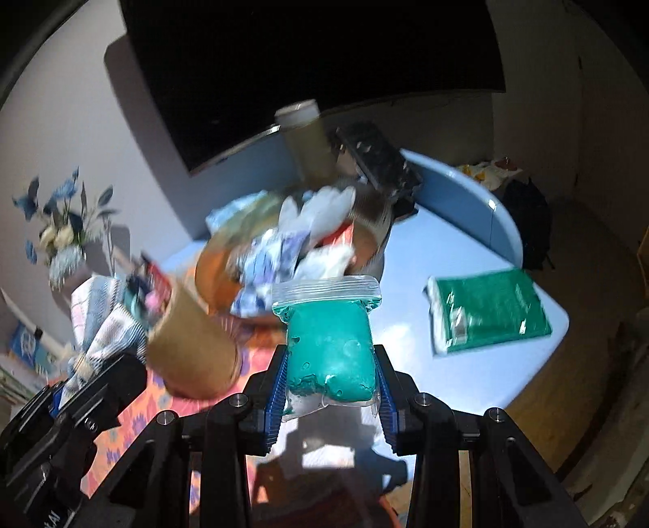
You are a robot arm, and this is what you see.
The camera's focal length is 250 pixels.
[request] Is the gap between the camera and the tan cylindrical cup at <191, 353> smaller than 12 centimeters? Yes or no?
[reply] no
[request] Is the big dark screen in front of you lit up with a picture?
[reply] No, the screen is black.
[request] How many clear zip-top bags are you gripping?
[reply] You are gripping one clear zip-top bag.
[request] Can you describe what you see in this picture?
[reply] Your black gripper holds a clear zip-top bag of teal material above a cluttered pale table with a bowl full of packets, a tan cylindrical container and a green packet, with flowers to the left and a large dark screen behind.
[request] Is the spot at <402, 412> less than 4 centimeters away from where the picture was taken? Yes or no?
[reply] no
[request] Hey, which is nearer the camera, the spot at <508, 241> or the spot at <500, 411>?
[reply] the spot at <500, 411>
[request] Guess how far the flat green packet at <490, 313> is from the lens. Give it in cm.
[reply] 21.9 centimeters
